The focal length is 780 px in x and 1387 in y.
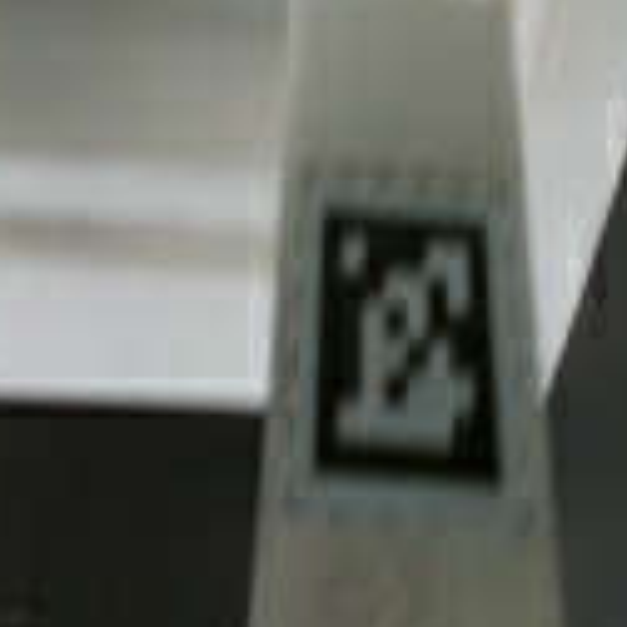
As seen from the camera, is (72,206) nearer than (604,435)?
Yes

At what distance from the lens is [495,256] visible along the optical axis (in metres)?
0.095

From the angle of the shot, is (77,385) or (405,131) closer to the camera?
(405,131)

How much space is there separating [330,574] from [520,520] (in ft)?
0.068

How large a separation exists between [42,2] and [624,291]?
0.142 m

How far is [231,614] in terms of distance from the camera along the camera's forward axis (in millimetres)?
247

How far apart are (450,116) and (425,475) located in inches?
1.19

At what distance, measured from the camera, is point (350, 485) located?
0.278 feet

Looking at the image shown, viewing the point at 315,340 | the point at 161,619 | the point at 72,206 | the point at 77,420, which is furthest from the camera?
the point at 161,619

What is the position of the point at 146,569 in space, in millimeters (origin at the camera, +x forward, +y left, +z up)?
(232, 48, -42)

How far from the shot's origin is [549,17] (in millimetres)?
129

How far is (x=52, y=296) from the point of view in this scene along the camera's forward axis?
0.483 ft

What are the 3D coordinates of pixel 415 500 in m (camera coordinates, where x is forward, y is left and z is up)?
(0.084, -0.011, -0.011)

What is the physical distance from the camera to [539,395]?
0.293 feet

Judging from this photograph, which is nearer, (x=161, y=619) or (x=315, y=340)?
(x=315, y=340)

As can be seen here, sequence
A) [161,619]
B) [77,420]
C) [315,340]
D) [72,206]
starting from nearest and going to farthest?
1. [315,340]
2. [72,206]
3. [77,420]
4. [161,619]

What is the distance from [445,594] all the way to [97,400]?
0.139 m

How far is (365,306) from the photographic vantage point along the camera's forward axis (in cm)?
9.2

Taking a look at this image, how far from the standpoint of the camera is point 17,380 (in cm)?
15.6

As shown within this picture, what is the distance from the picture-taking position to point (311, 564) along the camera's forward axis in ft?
0.268

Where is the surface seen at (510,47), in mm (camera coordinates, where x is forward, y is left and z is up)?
(106, -27, 21)

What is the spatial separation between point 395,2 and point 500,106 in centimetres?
1.7
